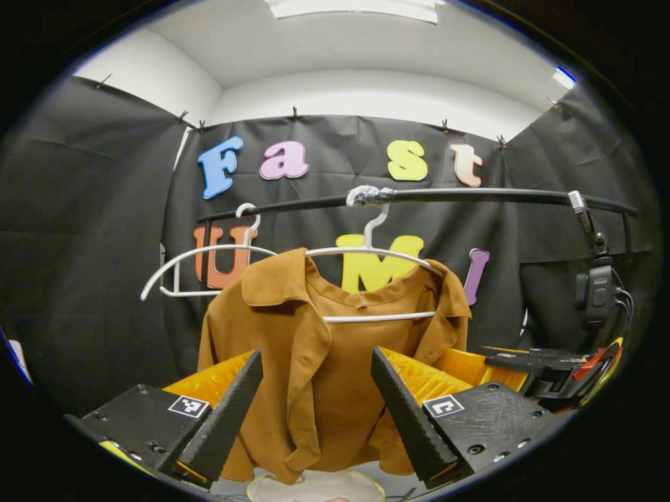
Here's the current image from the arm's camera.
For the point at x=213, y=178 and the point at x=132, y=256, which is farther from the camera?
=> the point at x=213, y=178
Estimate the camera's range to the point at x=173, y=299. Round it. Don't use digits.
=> thirty inches
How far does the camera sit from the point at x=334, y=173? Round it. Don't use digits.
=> thirty-two inches
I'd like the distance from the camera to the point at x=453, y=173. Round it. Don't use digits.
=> thirty inches
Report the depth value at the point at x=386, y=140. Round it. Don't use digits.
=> thirty-two inches
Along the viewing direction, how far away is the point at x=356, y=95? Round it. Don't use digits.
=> fifty-two inches
